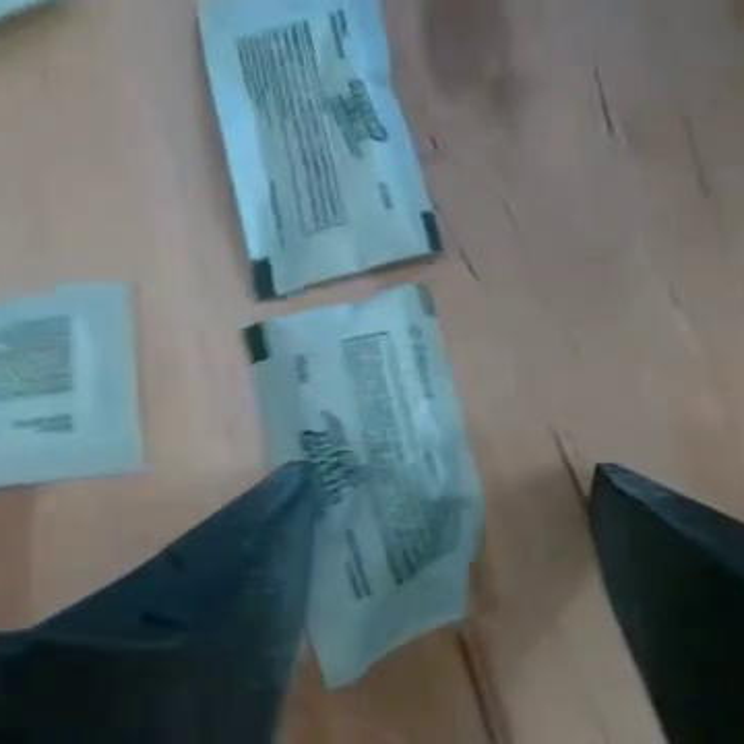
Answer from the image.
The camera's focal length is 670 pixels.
> To grab the sachet at (325,445), do I steer left or right?
left
> Would moving the gripper 2 centimeters in its pointing direction leave it still before the sachet at (325,445)?
no
